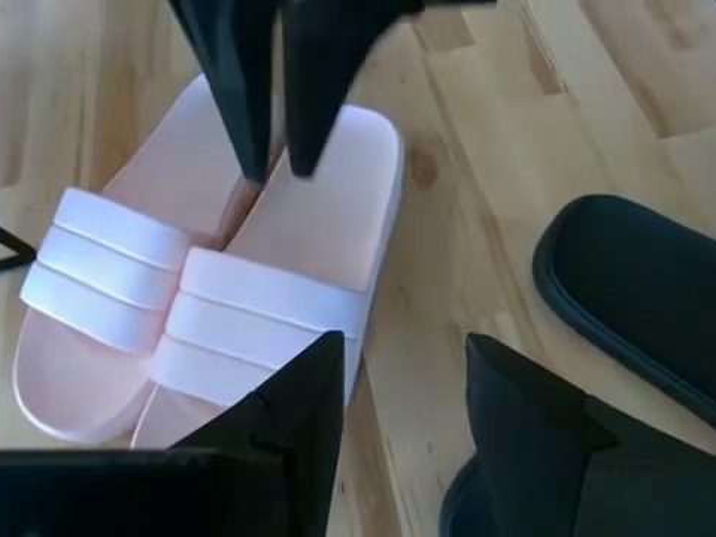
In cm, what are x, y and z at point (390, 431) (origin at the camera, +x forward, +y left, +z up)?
(26.1, -1.7, -8.9)

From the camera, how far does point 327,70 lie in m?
0.176

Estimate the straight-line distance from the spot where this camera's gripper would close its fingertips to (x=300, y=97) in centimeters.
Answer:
11.2

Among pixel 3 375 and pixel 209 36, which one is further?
pixel 3 375

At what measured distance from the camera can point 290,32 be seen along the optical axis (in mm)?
168

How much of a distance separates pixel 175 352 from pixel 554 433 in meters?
0.222

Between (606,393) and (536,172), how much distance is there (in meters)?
0.145

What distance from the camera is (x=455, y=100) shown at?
0.347 metres

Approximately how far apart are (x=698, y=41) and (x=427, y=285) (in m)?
0.275

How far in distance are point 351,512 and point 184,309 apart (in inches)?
5.34

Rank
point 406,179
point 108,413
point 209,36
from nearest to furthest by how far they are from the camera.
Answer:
point 209,36
point 108,413
point 406,179

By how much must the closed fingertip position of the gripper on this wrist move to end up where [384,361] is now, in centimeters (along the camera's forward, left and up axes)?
(16.8, -0.3, -3.3)

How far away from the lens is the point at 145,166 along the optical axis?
0.305 m

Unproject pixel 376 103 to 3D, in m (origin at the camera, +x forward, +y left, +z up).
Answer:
(0.354, -0.014, 0.121)

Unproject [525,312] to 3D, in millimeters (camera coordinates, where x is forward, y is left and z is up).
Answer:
(279, -98, -26)

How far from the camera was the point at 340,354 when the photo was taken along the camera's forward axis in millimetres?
95

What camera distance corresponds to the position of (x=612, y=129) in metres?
0.322

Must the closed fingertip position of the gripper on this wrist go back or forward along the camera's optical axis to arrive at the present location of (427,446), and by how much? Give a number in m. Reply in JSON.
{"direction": "forward", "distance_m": 0.147}

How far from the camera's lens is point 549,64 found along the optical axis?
0.350m

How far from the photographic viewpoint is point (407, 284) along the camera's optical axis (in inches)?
11.61

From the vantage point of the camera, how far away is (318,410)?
0.233 ft

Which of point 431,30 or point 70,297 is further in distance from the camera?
point 431,30

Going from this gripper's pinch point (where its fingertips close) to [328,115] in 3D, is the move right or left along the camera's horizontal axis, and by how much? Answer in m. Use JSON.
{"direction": "left", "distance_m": 0.023}

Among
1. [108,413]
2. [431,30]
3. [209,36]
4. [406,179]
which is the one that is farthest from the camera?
[431,30]

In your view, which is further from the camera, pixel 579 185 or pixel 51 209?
pixel 51 209

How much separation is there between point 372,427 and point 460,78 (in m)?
0.255

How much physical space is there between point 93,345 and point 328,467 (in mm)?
271
